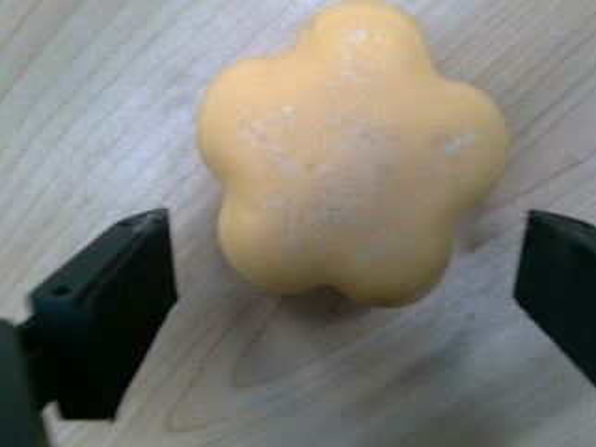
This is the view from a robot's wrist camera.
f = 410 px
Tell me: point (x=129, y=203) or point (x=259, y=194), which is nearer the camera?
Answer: Point (x=259, y=194).
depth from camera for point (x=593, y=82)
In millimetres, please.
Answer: 101 mm.
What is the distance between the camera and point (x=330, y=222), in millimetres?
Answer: 78 mm.
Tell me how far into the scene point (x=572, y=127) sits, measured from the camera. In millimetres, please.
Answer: 104 mm.
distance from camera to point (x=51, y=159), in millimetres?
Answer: 116 mm.
